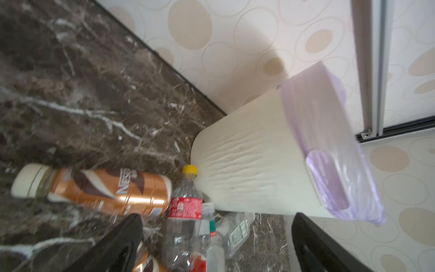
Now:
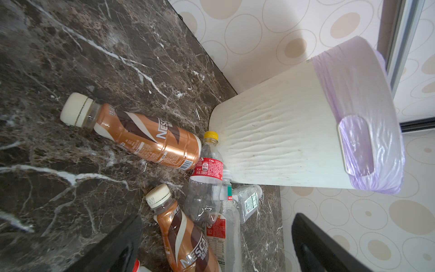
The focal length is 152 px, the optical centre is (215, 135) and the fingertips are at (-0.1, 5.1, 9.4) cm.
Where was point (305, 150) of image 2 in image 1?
[279, 184]
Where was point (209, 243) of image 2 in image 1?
out of view
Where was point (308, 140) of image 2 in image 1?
[280, 174]
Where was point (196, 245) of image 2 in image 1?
out of view
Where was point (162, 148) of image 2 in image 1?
[124, 202]
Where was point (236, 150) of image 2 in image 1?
[216, 182]
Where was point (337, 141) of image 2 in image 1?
[307, 176]
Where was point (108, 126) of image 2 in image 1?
[63, 192]
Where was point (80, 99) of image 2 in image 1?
[31, 172]
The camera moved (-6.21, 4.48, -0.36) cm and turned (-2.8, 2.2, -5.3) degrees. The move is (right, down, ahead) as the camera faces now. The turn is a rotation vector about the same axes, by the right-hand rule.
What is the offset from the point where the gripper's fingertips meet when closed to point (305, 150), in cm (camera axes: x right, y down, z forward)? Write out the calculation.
In image 1: (279, 184)
Lens distortion: small
Without the rotation = (279, 184) rotated by (2.8, -2.2, 5.3) degrees = (267, 181)
Parallax in x = 267 - 305 = -38 px
Pixels from centre = 267 - 215 = 52 px
Depth = (focal length * move right - pixels from centre * move ahead) / parallax = (152 * (-6.21) - 52 * (-0.36)) / (-38) = (-943.92 - (-18.72)) / (-38) = -925.2 / (-38) = 24.3 cm
Right of the camera: about 14.4 cm
Down from the camera: about 2.2 cm
Offset = (right, down, depth) - fingertips = (14.4, 2.2, 24.3) - (-0.1, 5.1, 9.4) = (14.5, -2.9, 14.9) cm
If I closed now, would that point be between the fingertips? no
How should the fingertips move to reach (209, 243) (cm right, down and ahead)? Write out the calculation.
In image 1: out of view, so can't triangulate
Depth by eye: about 27.6 cm
Right of the camera: about -1.0 cm
Down from the camera: about 18.2 cm
Offset = (right, down, depth) - fingertips = (-1.0, 18.2, 27.6) - (-0.1, 5.1, 9.4) = (-0.9, 13.1, 18.2) cm
If I closed now, would that point be between the fingertips? no
